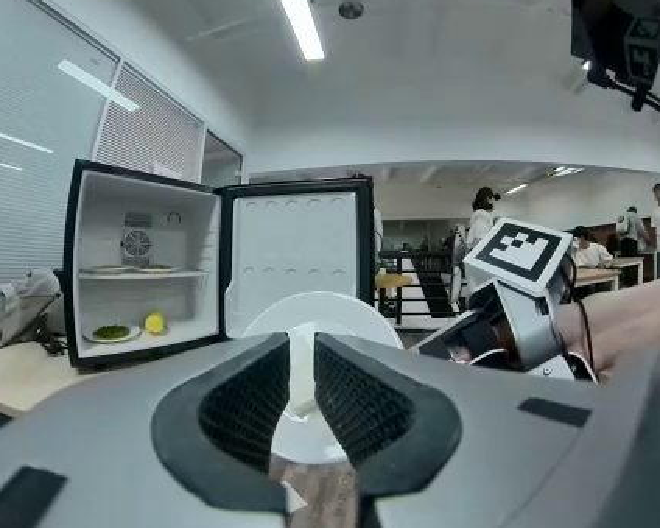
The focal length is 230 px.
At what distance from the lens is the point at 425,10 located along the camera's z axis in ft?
5.033

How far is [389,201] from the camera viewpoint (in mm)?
4133

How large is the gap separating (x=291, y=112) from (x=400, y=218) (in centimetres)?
259.1

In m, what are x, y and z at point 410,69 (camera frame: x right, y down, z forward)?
(1.189, -2.556, 2.465)

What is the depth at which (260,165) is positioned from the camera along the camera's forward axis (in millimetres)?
2988

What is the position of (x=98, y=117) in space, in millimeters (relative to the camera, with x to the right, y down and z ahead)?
(-1528, -903, 911)

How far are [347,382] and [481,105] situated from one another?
3.637 m

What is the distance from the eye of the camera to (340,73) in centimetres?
259.4

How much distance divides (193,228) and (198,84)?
2275 millimetres

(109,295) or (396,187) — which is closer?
(109,295)

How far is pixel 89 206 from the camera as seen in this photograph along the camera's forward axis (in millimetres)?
454

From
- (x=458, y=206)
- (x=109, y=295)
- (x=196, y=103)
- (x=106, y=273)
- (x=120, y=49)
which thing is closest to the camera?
(x=106, y=273)

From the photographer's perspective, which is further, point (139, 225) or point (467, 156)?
point (467, 156)

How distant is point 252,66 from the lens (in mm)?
2276

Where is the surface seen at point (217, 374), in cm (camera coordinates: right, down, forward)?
(-3.6, 3.8, 7.2)

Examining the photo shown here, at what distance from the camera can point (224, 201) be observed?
61.0cm

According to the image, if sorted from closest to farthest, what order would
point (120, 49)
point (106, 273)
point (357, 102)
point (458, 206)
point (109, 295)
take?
point (106, 273) < point (109, 295) < point (120, 49) < point (357, 102) < point (458, 206)

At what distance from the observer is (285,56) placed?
2.181 metres

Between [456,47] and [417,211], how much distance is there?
2.654 m

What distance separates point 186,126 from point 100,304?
2.076 m

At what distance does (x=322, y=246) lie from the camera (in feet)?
1.913

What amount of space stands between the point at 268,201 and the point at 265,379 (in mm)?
566

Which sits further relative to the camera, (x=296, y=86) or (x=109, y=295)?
(x=296, y=86)
